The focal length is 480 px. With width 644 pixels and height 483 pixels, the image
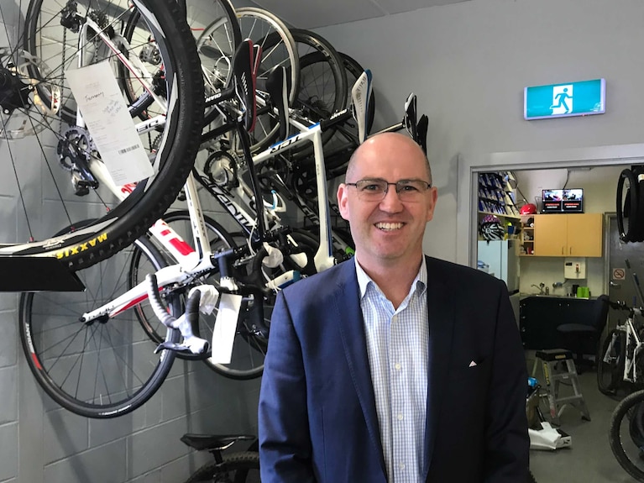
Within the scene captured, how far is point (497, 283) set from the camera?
3.77ft

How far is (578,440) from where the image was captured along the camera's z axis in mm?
4312

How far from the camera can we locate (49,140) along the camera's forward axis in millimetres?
2016

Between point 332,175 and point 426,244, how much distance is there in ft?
2.62

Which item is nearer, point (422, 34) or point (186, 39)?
point (186, 39)

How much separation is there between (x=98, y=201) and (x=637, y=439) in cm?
420

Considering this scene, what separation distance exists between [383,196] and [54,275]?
0.69m

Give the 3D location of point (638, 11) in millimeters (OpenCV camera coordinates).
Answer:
(1794, -1304, 2655)

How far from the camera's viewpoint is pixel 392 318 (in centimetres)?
110

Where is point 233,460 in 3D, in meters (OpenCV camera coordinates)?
(-0.40, 0.99, 2.16)

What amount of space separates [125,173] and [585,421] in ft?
17.3

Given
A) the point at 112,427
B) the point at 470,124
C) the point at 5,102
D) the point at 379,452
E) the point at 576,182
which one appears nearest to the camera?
the point at 379,452

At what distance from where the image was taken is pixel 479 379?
3.44 feet

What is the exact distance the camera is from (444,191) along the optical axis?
318 centimetres

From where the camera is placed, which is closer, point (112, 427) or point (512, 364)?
point (512, 364)

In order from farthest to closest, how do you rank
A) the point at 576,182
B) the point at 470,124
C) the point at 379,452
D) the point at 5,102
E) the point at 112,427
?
1. the point at 576,182
2. the point at 470,124
3. the point at 112,427
4. the point at 5,102
5. the point at 379,452

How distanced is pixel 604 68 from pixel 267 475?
286 centimetres

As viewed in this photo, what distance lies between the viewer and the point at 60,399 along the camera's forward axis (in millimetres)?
1935

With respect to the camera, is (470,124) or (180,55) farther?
(470,124)

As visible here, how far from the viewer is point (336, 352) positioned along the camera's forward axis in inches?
41.9

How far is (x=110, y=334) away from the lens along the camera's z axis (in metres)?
2.30

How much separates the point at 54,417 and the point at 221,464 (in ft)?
2.41

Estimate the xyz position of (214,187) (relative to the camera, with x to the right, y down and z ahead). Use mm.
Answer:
(-444, -223, 1987)
